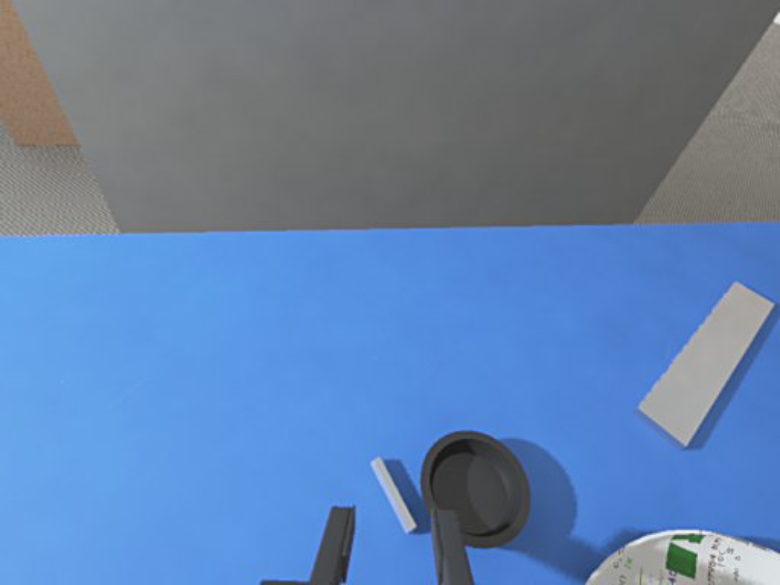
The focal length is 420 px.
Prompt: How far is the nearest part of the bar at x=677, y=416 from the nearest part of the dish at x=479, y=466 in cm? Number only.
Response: 9

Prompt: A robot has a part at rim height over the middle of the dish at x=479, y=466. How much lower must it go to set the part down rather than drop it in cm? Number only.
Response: 1

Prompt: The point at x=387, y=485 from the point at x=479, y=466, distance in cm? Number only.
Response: 5

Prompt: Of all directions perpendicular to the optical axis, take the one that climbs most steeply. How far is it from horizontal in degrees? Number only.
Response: 42

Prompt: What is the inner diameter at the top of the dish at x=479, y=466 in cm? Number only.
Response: 5

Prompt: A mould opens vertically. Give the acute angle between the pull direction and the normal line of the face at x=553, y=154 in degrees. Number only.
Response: 90

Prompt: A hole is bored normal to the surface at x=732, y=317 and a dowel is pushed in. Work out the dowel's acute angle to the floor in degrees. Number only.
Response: 90

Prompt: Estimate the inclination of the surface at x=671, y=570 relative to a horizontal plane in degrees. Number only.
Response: 26

